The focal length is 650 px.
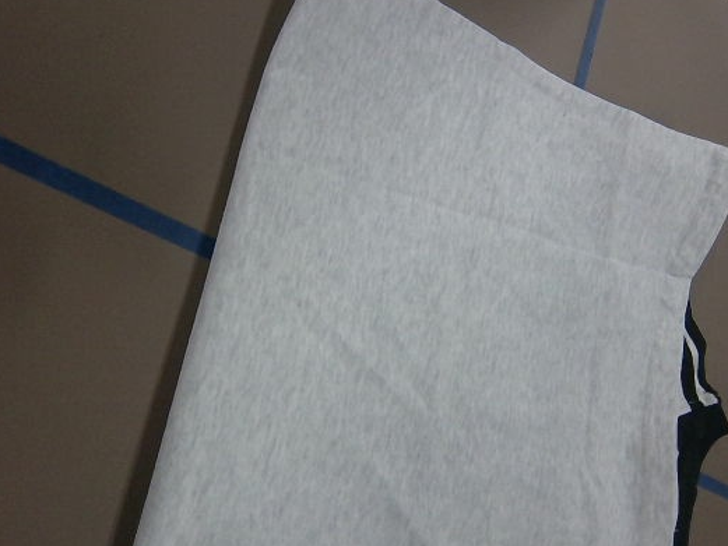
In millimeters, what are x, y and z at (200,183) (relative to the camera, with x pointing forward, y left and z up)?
(291, 73, 40)

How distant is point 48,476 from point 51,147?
0.129m

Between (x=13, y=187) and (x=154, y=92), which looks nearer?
(x=13, y=187)

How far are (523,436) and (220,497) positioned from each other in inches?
7.04

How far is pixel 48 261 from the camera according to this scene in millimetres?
257

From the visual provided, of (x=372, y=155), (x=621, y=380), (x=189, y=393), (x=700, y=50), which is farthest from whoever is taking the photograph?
(x=700, y=50)

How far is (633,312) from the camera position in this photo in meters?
0.439

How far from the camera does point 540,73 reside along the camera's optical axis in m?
0.408

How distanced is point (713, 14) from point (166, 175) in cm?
48.6

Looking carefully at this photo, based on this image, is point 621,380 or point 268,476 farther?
point 621,380

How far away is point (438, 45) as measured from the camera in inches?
14.49

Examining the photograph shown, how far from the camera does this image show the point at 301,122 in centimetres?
32.0

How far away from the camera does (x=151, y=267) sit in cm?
27.7

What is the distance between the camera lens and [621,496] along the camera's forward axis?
412 millimetres

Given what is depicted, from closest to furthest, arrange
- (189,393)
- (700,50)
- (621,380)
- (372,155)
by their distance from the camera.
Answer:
(189,393) < (372,155) < (621,380) < (700,50)

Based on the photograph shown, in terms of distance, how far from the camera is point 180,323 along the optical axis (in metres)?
0.281

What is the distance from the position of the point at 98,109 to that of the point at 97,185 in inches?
1.28

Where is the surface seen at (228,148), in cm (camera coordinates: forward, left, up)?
(30.1, 6.3, 5.8)

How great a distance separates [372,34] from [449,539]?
0.885 ft

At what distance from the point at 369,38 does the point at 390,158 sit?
6.6cm

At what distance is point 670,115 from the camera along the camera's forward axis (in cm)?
48.5

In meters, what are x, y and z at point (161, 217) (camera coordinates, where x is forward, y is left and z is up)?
(0.281, 0.087, 0.024)

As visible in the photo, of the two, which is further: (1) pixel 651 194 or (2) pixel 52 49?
(1) pixel 651 194
